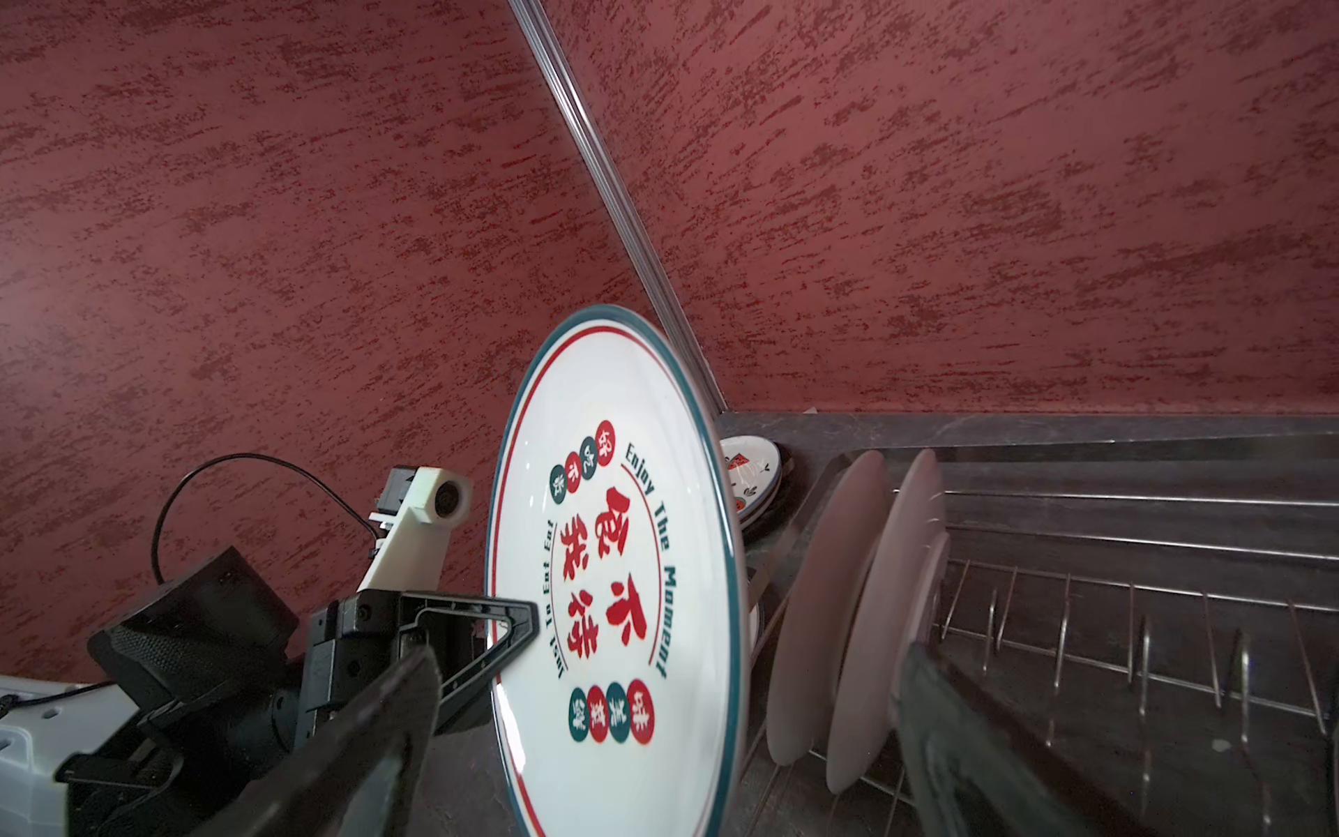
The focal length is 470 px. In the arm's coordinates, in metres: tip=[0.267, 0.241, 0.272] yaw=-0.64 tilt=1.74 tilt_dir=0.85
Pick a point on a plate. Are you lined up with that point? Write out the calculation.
Plate: pixel (616, 542)
Where the gripper would land if lowered straight down: (726, 794)
Error right in the picture ≈ -0.025 m
Error up in the picture ≈ 0.087 m
Picture right, in the arm's axes = (cos(yaw), sin(yaw)) = (cos(-0.64), sin(-0.64)) = (0.802, -0.597)
Picture up, in the arm's axes = (-sin(yaw), cos(yaw)) = (0.597, 0.802)
Move = error right × picture right + error up × picture up = -0.025 × (0.802, -0.597) + 0.087 × (0.597, 0.802) = (0.032, 0.085) m
Goal = tip + move = (0.267, 0.241) + (0.032, 0.085) = (0.299, 0.326) m
Length of the move = √(0.032² + 0.085²) = 0.091 m
Lined up (within 0.02 m)? 0.091 ≥ 0.02, so no
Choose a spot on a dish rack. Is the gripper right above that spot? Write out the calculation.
Dish rack: pixel (1137, 600)
Where the gripper would land if lowered straight down: (726, 794)
Error right in the picture ≈ 0.222 m
Error up in the picture ≈ 0.181 m
Picture right, in the arm's axes = (cos(yaw), sin(yaw)) = (cos(-0.64), sin(-0.64)) = (0.802, -0.597)
Picture up, in the arm's axes = (-sin(yaw), cos(yaw)) = (0.597, 0.802)
Move = error right × picture right + error up × picture up = 0.222 × (0.802, -0.597) + 0.181 × (0.597, 0.802) = (0.286, 0.013) m
Goal = tip + move = (0.267, 0.241) + (0.286, 0.013) = (0.553, 0.254) m
Length of the move = √(0.286² + 0.013²) = 0.286 m
Lined up (within 0.02 m)? 0.286 ≥ 0.02, so no
